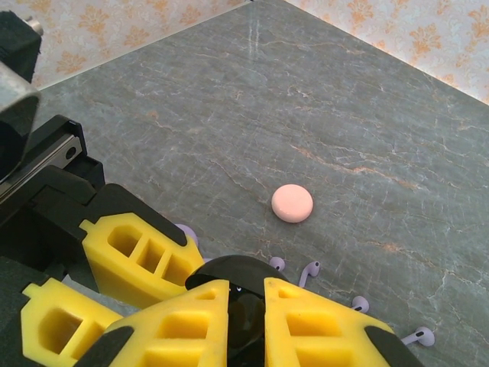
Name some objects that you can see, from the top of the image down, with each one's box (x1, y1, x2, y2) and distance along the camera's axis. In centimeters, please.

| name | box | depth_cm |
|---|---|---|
| purple earbud | [176, 224, 199, 247] | 33.5 |
| purple earbud | [269, 257, 285, 271] | 31.8 |
| purple earbud | [298, 261, 320, 287] | 31.7 |
| purple earbud | [401, 326, 436, 347] | 28.1 |

